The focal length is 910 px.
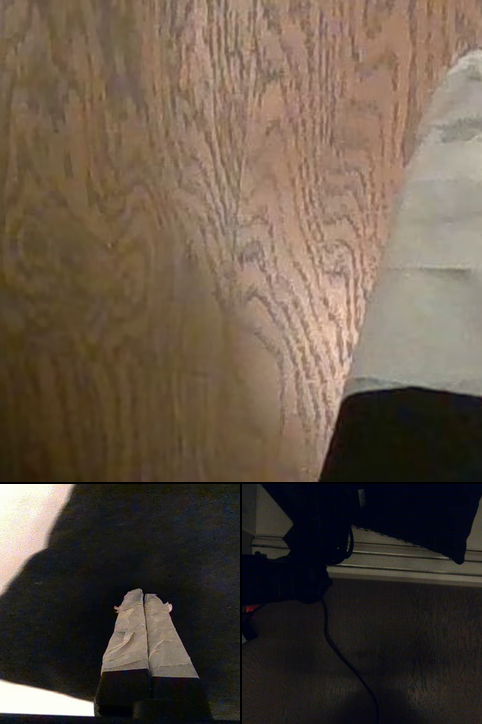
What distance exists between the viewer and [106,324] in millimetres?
587

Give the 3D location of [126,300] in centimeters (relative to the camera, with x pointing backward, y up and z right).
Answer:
(-57.8, -3.5, -6.5)

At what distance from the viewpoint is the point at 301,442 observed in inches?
23.73

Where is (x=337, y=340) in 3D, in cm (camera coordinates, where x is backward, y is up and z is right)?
(-56.8, -6.1, 6.1)

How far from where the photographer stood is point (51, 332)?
596 mm

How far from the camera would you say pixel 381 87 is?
1.619 feet

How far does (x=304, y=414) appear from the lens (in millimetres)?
594

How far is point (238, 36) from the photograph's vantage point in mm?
495

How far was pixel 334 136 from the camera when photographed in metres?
0.511

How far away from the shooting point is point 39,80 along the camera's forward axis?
526mm

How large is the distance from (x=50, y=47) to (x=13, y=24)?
2.2cm

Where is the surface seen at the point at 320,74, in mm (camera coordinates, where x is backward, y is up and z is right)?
(-496, 92, 44)

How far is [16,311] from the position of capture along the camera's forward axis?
59.4cm
